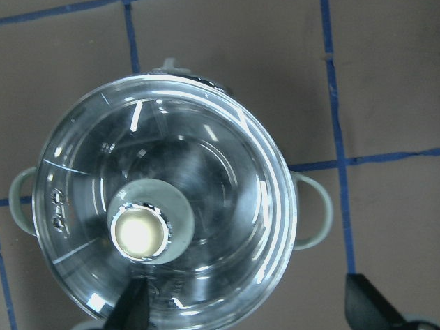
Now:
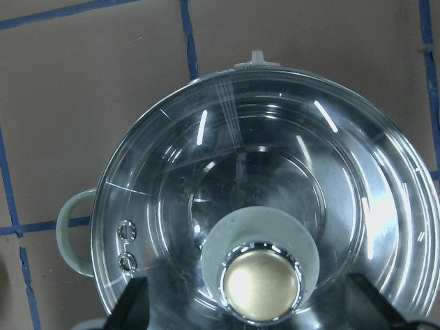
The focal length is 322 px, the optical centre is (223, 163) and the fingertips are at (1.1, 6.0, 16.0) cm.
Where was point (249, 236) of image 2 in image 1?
[139, 198]
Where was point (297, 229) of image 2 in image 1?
[176, 195]
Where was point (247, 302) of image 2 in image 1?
[131, 244]
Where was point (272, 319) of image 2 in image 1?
[145, 259]
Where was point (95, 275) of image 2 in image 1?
[37, 232]
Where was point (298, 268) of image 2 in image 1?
[170, 224]
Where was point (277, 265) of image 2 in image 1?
[153, 219]
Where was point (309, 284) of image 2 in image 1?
[182, 235]
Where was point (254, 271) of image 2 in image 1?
[137, 222]
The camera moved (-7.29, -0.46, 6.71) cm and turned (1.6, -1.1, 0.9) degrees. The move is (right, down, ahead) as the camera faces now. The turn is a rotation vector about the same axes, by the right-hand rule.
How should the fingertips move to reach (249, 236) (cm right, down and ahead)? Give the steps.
Same point in image 1: (139, 198)
Lens distortion: small
Without the rotation = (139, 198) rotated by (-1.6, 1.1, -0.9) degrees = (146, 208)
Shift in x = 146 − 249 = -103 px
Pixels from centre = 146 − 223 = -77 px
Depth = (focal length × move right − pixels from centre × move ahead) ÷ shift = (322 × (-7.29) − (-77) × 6.71) ÷ (-103) = (-2347.38 − (-516.67)) ÷ (-103) = -1830.71 ÷ (-103) = 17.8 cm
Right of the camera = (x − centre x) × depth ÷ focal length = (249 − 223) × 17.8 ÷ 322 = 1.4 cm
Down from the camera = (y − centre y) × depth ÷ focal length = (236 − 163) × 17.8 ÷ 322 = 4.0 cm
Offset = (right, down, depth) − fingertips = (1.4, 4.0, 17.8) − (1.1, 6.0, 16.0) = (0.3, -2.0, 1.8) cm
If I closed now, would that point be between the fingertips? no
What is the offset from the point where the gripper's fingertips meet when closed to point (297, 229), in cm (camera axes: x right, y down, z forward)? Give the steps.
Same point in image 1: (176, 195)
Lens distortion: small
Without the rotation = (176, 195) rotated by (-1.6, 1.1, -0.9) degrees = (183, 205)
Shift in x = 183 − 297 = -114 px
Pixels from centre = 183 − 223 = -40 px
Depth = (focal length × move right − pixels from centre × move ahead) ÷ shift = (322 × (-7.29) − (-40) × 6.71) ÷ (-114) = (-2347.38 − (-268.4)) ÷ (-114) = -2078.98 ÷ (-114) = 18.2 cm
Right of the camera = (x − centre x) × depth ÷ focal length = (297 − 223) × 18.2 ÷ 322 = 4.2 cm
Down from the camera = (y − centre y) × depth ÷ focal length = (229 − 163) × 18.2 ÷ 322 = 3.7 cm
Offset = (right, down, depth) − fingertips = (4.2, 3.7, 18.2) − (1.1, 6.0, 16.0) = (3.1, -2.3, 2.2) cm
If I closed now, would that point be between the fingertips? no
